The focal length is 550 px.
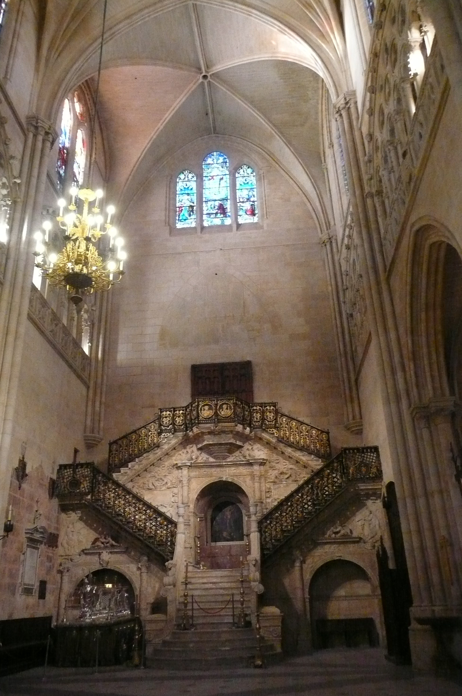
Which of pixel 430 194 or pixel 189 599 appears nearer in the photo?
pixel 430 194

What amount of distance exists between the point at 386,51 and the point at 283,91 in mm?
9414

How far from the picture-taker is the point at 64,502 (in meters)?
12.8

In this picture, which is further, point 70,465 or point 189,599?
point 70,465

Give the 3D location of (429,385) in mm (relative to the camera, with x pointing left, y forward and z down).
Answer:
(-3204, 8820, 612)

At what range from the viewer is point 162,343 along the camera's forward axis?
17766 mm

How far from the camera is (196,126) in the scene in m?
20.0

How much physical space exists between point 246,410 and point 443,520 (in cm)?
752

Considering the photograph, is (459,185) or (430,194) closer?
(459,185)

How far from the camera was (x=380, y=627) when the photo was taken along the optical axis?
11367 millimetres

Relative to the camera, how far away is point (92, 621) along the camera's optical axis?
29.3ft

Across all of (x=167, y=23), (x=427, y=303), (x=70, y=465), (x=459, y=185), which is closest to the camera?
(x=459, y=185)

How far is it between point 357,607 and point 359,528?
1668 millimetres

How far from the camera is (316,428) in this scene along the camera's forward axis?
15.4 m

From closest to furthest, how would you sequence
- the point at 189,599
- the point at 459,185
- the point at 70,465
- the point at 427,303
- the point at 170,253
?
the point at 459,185 < the point at 427,303 < the point at 189,599 < the point at 70,465 < the point at 170,253

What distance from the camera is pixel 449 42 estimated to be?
569 centimetres

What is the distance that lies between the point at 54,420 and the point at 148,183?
1051cm

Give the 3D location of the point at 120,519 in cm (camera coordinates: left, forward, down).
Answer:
(251, 1236, 387)

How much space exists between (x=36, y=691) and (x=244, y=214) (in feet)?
52.2

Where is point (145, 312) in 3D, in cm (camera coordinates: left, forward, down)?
(287, 1825, -119)

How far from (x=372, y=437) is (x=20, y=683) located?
9.19 meters

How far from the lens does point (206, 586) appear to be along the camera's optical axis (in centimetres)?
1114

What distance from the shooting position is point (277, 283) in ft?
59.9
